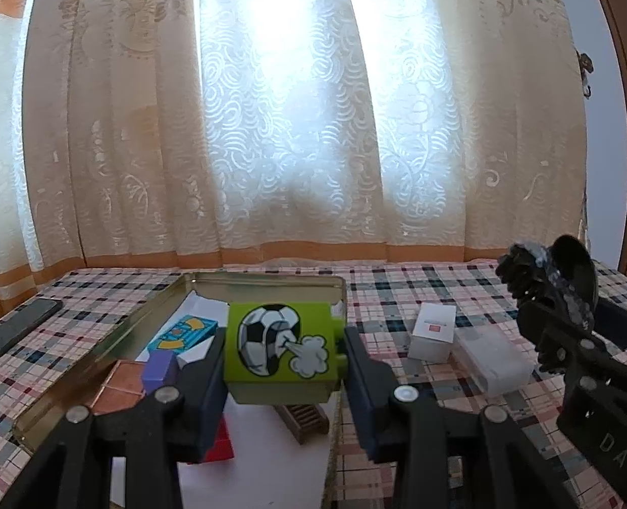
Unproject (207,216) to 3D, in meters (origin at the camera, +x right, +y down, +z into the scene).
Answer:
(-0.175, -0.063, 0.487)

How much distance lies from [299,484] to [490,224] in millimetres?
511

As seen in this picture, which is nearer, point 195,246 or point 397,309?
point 397,309

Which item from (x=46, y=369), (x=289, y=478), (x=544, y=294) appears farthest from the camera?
(x=46, y=369)

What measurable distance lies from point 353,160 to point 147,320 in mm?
355

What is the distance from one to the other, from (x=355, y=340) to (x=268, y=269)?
0.40m

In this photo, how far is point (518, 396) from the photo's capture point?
204mm

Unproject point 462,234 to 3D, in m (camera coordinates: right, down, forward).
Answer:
(0.263, -0.035, 0.498)

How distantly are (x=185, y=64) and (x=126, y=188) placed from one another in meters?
0.24

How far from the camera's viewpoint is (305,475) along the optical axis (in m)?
0.15

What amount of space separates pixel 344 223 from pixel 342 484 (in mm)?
395

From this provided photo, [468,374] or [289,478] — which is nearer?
[289,478]

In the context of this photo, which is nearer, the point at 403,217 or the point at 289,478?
the point at 289,478

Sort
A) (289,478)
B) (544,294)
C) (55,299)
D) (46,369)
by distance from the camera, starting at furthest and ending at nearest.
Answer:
(55,299) → (46,369) → (289,478) → (544,294)

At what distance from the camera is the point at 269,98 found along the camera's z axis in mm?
455

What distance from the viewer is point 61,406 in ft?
0.48

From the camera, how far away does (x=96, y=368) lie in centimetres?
19.5

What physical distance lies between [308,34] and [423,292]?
0.42 m

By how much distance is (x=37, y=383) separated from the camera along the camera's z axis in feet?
0.65

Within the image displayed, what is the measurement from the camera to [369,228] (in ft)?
1.64

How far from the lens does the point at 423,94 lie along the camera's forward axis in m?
0.41

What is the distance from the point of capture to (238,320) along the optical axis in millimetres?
106

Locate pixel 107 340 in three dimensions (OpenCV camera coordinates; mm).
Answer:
(-176, 74, 215)
